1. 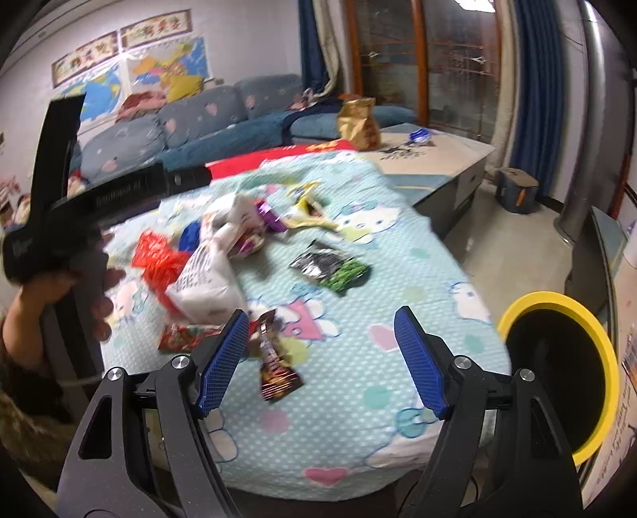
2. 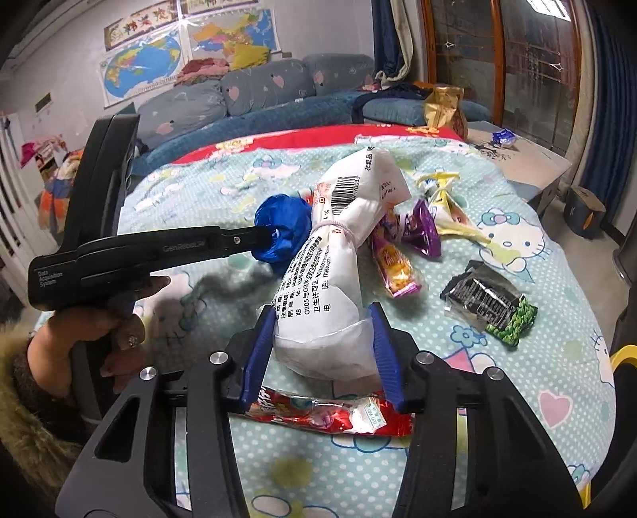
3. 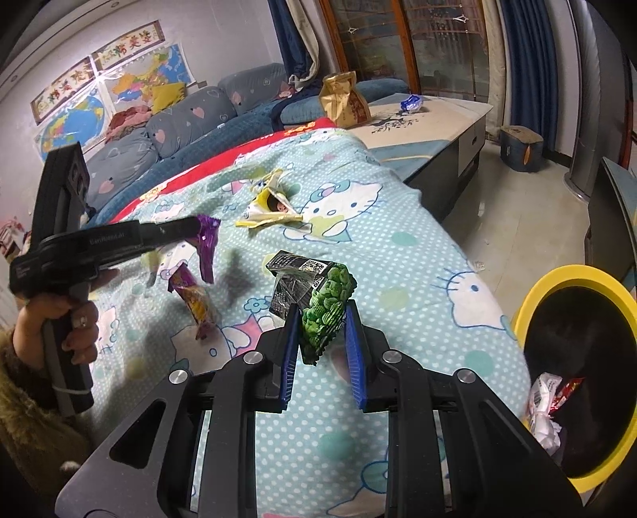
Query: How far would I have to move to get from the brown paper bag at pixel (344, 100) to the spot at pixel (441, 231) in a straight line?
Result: Around 0.875m.
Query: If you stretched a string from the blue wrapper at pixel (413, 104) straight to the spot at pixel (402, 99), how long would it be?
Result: ~0.393m
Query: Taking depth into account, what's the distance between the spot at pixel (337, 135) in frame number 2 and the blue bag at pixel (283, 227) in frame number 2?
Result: 0.400m
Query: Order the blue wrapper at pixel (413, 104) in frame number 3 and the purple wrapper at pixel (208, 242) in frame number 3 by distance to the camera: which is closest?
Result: That's the purple wrapper.
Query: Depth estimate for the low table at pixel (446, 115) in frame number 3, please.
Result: Around 0.880m.
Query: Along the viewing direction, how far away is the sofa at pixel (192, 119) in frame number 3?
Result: It's roughly 2.034m from the lens.
